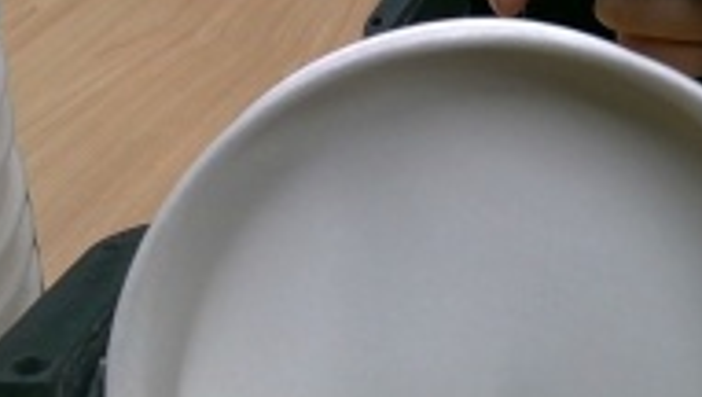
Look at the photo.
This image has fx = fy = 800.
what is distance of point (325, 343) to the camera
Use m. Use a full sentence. Point (325, 343) appears at a camera distance of 0.080 m.
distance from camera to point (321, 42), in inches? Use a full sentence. Along the camera's viewing axis, point (321, 42) is 19.1 in out.
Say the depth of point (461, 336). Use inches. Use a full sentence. Point (461, 336) lies at roughly 3.1 in from the camera.
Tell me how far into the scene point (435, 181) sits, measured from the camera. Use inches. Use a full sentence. From the lens, point (435, 181) is about 3.1 in away.
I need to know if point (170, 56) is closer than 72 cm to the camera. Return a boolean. True
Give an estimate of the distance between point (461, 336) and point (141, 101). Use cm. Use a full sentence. A straight line from point (461, 336) to point (141, 101) would be 36.5 cm long.
